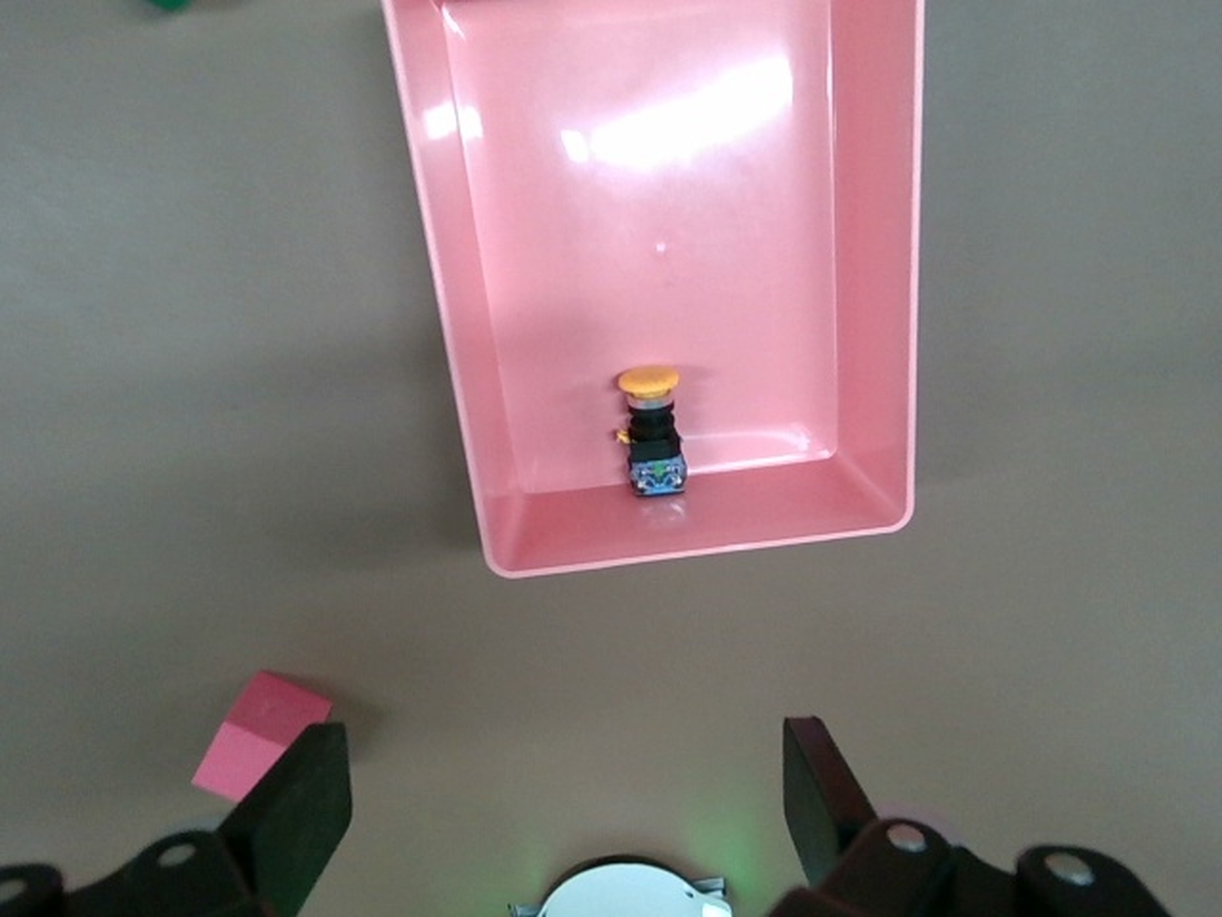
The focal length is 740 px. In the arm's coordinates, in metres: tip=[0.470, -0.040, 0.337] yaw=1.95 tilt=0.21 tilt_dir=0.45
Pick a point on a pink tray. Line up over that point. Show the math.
Pink tray: pixel (676, 182)
Where the gripper would land: (585, 389)
Gap right in the picture: about 0.057 m
Gap up in the picture: about 0.127 m
Picture right, in the arm's axes = (cos(yaw), sin(yaw)) = (cos(1.95), sin(1.95)) = (-0.370, 0.929)
Picture up, in the arm's axes = (-sin(yaw), cos(yaw)) = (-0.929, -0.370)
Move = gap right * picture right + gap up * picture up = 0.057 * (-0.370, 0.929) + 0.127 * (-0.929, -0.370) = (-0.139, 0.006) m
Target = tip + move = (0.470, -0.040) + (-0.139, 0.006) = (0.331, -0.034) m
Distance to move = sqrt((-0.139)^2 + 0.006^2) = 0.139 m
Lined up to begin with (within 0.02 m)? 0.139 >= 0.02, so no
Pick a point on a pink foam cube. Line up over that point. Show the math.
Pink foam cube: pixel (273, 707)
Where the gripper would land: (585, 389)
Gap right in the picture: about -0.227 m
Gap up in the picture: about -0.225 m
Picture right, in the arm's axes = (cos(yaw), sin(yaw)) = (cos(1.95), sin(1.95)) = (-0.370, 0.929)
Picture up, in the arm's axes = (-sin(yaw), cos(yaw)) = (-0.929, -0.370)
Move = gap right * picture right + gap up * picture up = -0.227 * (-0.370, 0.929) + (-0.225) * (-0.929, -0.370) = (0.293, -0.128) m
Target = tip + move = (0.470, -0.040) + (0.293, -0.128) = (0.763, -0.168) m
Distance to move = sqrt(0.293^2 + (-0.128)^2) = 0.320 m
Lined up to begin with (within 0.02 m)? 0.320 >= 0.02, so no
